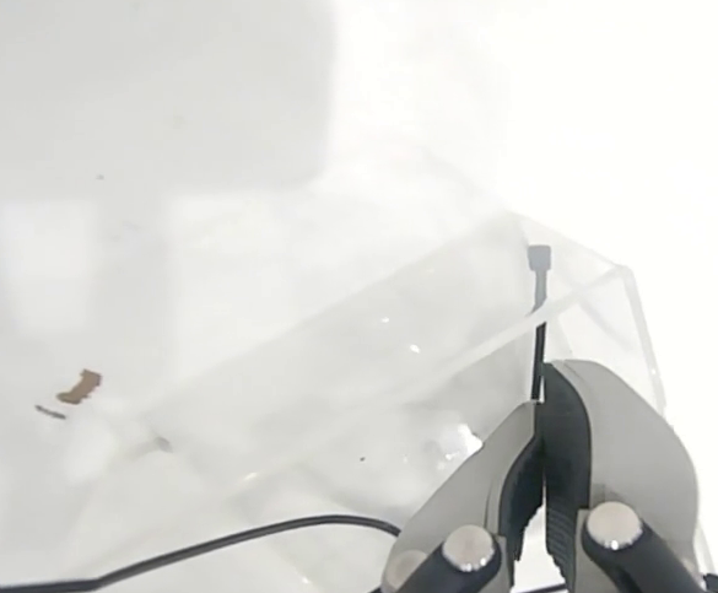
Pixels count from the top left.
Question: farther from camera: the point at (274, 134) or the point at (665, 409)?
Answer: point at (665, 409)

Question: farther from camera: the point at (338, 59) or the point at (694, 373)?
Answer: point at (694, 373)

Question: Range to the point at (689, 186) in mm? Just the number.
Answer: 120

Question: Give me the range from the camera to the point at (334, 400). I need it in mm. Just the number.
Answer: 128

Question: What's the range from the camera to the point at (539, 166) in mm? Just the number.
Answer: 117

Question: Please give distance of the point at (665, 409) from the point at (274, 134). I need it in mm. Just the number.
Answer: 119

